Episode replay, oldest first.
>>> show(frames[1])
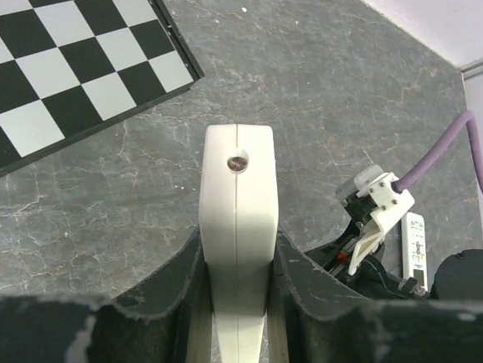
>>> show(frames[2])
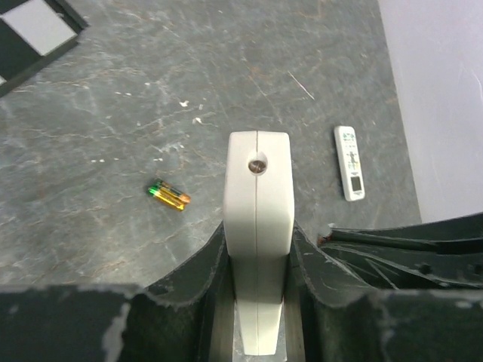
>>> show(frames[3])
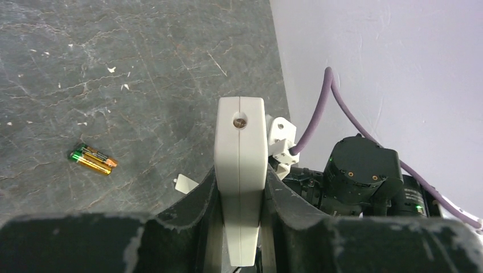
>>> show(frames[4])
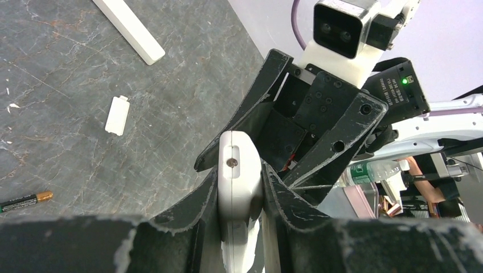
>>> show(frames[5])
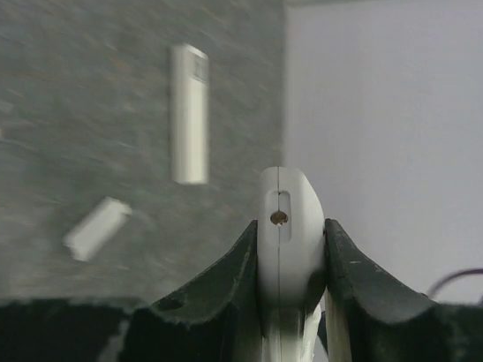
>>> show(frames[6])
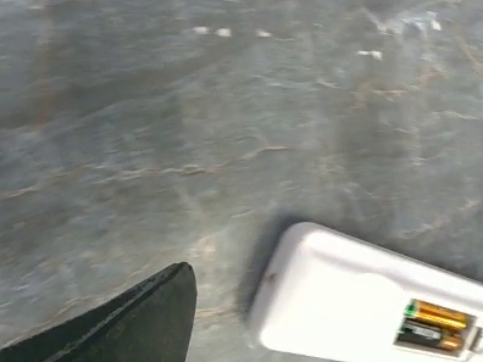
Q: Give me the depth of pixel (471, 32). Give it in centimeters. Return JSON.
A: {"value_cm": 21.3}
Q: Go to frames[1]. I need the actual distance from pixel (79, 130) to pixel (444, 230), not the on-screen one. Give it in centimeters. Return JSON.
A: {"value_cm": 65.3}
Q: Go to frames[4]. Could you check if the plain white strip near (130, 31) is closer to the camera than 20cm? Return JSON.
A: {"value": false}
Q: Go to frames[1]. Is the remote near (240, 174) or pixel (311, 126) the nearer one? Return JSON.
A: {"value": "remote near (240, 174)"}
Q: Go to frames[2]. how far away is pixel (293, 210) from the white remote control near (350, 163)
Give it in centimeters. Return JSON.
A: {"value_cm": 49.3}
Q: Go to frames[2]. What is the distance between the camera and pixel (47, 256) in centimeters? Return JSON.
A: {"value_cm": 28.5}
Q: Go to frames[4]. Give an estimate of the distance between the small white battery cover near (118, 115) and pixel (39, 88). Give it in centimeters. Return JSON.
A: {"value_cm": 9.3}
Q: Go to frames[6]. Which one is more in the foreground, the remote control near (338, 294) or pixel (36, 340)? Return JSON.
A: {"value": "pixel (36, 340)"}
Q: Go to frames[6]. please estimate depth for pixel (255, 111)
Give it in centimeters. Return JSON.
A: {"value_cm": 18.7}
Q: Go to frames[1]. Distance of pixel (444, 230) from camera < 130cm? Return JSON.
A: {"value": true}
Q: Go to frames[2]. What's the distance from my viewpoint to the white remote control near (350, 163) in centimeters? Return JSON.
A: {"value_cm": 55.7}
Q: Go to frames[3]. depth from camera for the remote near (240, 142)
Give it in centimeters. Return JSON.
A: {"value_cm": 9.6}
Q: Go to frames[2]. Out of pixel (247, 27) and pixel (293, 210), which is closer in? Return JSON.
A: {"value": "pixel (293, 210)"}
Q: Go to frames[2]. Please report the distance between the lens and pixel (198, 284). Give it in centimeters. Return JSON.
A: {"value_cm": 8.1}
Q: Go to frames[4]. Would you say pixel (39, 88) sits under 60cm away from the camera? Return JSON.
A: {"value": true}
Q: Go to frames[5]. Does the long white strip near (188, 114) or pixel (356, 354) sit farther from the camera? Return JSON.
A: {"value": "long white strip near (188, 114)"}
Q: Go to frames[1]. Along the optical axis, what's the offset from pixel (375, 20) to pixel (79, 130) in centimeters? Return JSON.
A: {"value_cm": -37.2}
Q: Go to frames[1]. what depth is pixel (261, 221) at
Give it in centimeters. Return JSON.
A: {"value_cm": 9.4}
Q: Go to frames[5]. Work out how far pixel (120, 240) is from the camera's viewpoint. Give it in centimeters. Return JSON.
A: {"value_cm": 36.4}
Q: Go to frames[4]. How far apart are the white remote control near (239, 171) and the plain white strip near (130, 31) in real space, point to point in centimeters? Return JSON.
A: {"value_cm": 37.8}
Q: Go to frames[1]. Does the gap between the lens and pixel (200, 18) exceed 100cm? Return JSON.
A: {"value": false}
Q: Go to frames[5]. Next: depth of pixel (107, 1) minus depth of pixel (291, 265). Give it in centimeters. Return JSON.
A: {"value_cm": 23.3}
